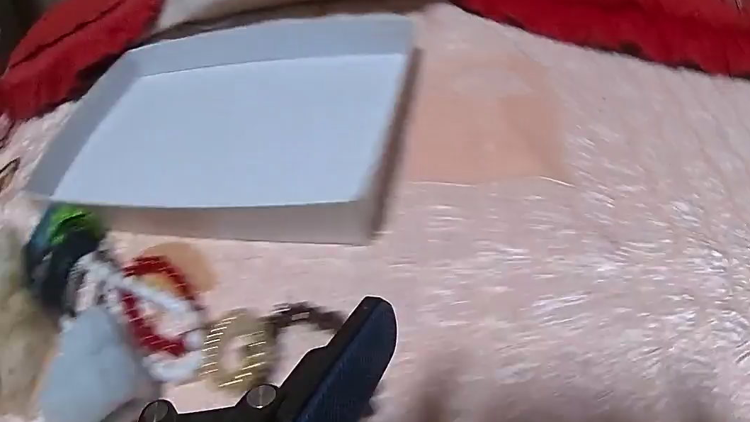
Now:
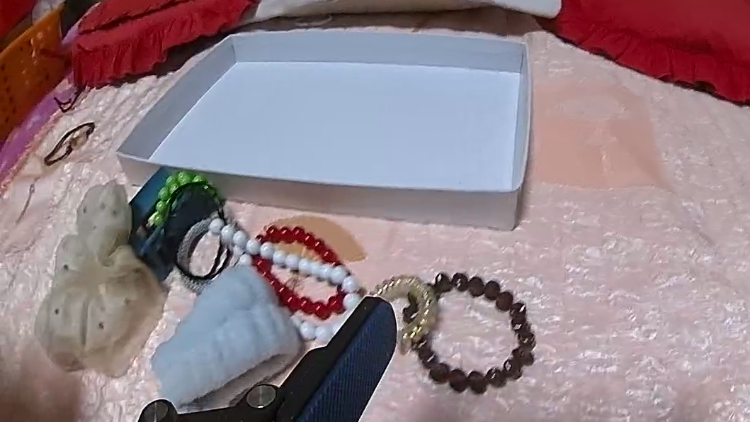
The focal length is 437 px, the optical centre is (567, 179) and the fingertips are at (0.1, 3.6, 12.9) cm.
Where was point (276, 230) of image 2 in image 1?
[141, 262]
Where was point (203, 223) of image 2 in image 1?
[84, 258]
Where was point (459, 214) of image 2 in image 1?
[314, 229]
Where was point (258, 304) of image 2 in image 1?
[109, 347]
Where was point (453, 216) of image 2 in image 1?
[308, 232]
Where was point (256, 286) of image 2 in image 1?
[108, 328]
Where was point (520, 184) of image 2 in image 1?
[370, 190]
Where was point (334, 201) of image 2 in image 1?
[198, 225]
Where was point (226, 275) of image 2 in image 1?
[86, 317]
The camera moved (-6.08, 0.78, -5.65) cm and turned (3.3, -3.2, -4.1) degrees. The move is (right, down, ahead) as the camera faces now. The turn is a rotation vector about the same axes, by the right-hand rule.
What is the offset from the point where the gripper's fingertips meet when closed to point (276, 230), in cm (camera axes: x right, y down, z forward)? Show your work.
Same point in image 1: (141, 262)
Lens distortion: too large to triangulate
Depth by eye ≈ 22.4 cm
Right of the camera ≈ -17.8 cm
Down from the camera ≈ 3.1 cm
Offset = (right, down, depth) − fingertips = (-17.8, 3.1, 22.4) − (0.1, 3.6, 12.9) = (-17.9, -0.5, 9.5) cm
Is that point where the fingertips would close? no
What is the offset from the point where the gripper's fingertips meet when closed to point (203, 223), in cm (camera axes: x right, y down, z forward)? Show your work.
Same point in image 1: (84, 258)
Lens distortion: too large to triangulate
Depth by eye ≈ 20.5 cm
Right of the camera ≈ -23.1 cm
Down from the camera ≈ 2.7 cm
Offset = (right, down, depth) − fingertips = (-23.1, 2.7, 20.5) − (0.1, 3.6, 12.9) = (-23.2, -0.9, 7.6) cm
Is that point where the fingertips would close? no
